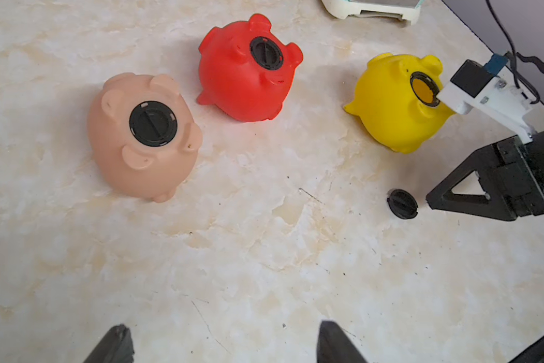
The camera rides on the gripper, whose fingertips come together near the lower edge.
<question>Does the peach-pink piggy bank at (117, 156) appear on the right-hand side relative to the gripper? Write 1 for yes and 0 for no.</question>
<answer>0</answer>
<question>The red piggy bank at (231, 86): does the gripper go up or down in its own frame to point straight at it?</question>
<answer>Down.</answer>
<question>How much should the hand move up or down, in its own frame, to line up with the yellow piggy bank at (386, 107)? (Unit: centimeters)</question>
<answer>Down by 6.7 centimetres.</answer>
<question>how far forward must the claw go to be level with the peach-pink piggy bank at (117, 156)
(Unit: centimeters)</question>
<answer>Approximately 20.6 centimetres.</answer>
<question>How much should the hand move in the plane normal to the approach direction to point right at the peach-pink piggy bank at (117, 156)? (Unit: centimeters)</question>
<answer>Left by 9.1 centimetres, down by 5.5 centimetres.</answer>
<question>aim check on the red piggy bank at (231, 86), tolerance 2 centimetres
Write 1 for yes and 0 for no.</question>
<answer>0</answer>
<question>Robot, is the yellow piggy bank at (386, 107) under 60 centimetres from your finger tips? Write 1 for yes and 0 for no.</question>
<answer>1</answer>
